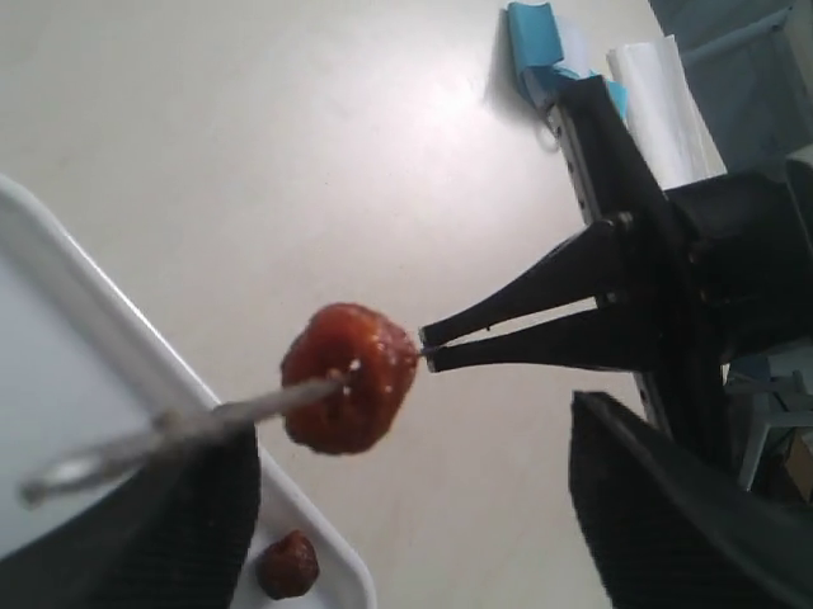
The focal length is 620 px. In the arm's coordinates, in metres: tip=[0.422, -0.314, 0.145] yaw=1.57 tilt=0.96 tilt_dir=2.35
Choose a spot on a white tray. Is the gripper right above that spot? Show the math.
White tray: pixel (89, 368)
Where the gripper would land: (369, 442)
Gap right in the image ≈ -0.005 m
Gap up in the image ≈ 0.025 m
Image right, in the arm's axes = (cos(yaw), sin(yaw)) = (cos(1.57), sin(1.57)) = (0.001, 1.000)
Image up, in the arm's axes = (-sin(yaw), cos(yaw)) = (-1.000, 0.001)
Move = gap right * image right + gap up * image up = -0.005 * (0.001, 1.000) + 0.025 * (-1.000, 0.001) = (-0.025, -0.005) m
New position = tip + move = (0.422, -0.314) + (-0.025, -0.005) = (0.397, -0.319) m
Length of the move = sqrt((-0.025)^2 + (-0.005)^2) = 0.025 m
Lined up (within 0.02 m)? 0.025 >= 0.02, so no
